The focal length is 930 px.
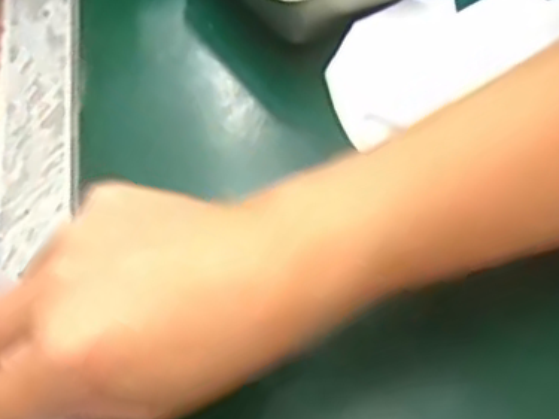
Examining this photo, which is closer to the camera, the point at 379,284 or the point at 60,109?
the point at 379,284

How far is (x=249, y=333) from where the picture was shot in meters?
0.308

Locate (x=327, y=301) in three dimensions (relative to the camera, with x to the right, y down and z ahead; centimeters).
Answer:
(1.6, 3.1, 31.6)

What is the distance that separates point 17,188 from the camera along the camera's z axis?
0.434 metres

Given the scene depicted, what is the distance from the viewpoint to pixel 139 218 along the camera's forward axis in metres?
0.325

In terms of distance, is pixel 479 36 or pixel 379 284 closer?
pixel 379 284

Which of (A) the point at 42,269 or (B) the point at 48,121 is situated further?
(B) the point at 48,121

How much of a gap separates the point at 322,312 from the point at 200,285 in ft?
0.139

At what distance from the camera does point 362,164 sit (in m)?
0.336

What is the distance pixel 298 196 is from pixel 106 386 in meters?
0.092

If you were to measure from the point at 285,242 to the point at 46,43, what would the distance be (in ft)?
0.755

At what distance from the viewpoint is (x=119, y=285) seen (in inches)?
11.85

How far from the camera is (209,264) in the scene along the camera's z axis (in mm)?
312

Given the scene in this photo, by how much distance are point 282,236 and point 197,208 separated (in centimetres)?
3.5

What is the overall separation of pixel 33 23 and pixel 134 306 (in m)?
0.249

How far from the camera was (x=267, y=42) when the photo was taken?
1.535 ft

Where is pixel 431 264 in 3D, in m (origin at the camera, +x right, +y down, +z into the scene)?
(0.053, 0.019, 0.327)

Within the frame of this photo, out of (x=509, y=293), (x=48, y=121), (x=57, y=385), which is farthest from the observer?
(x=48, y=121)

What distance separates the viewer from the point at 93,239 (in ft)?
1.026

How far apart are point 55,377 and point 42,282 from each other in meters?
0.030

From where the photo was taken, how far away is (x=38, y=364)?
297 millimetres

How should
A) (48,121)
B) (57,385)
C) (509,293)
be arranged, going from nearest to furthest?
(57,385) < (509,293) < (48,121)

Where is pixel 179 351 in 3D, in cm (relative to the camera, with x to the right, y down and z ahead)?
(-3.2, 4.5, 30.3)
